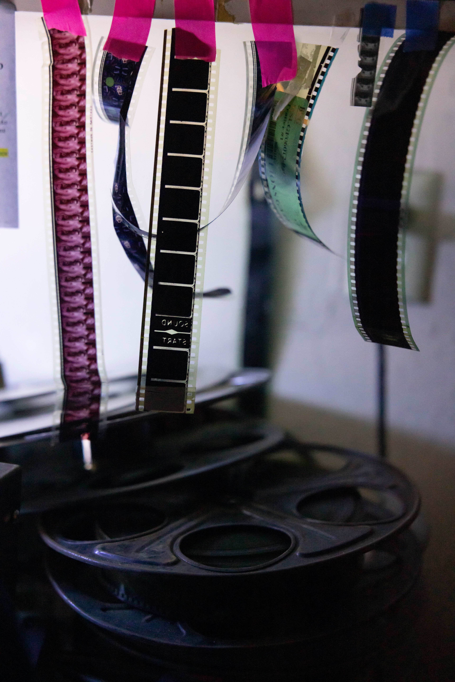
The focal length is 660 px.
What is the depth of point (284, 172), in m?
0.422
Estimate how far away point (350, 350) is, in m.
0.618
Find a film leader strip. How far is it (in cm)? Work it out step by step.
Pixel: (55, 262)
Edge pixels: (62, 34), (82, 426)
Apparent size = sqrt((82 - 62)^2 + (426 - 34)^2) = 393 px
Physical size: about 26.4 cm
Distance = focal length * physical size / apparent size = 660 * 26.4 / 393 = 44.3 cm
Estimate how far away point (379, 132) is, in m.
0.406
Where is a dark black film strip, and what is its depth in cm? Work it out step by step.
Pixel: (175, 238)
Edge pixels: (164, 410), (172, 30)
Apparent size = sqrt((172 - 164)^2 + (410 - 30)^2) = 380 px
Physical size: about 22.7 cm
Distance = focal length * physical size / apparent size = 660 * 22.7 / 380 = 39.4 cm
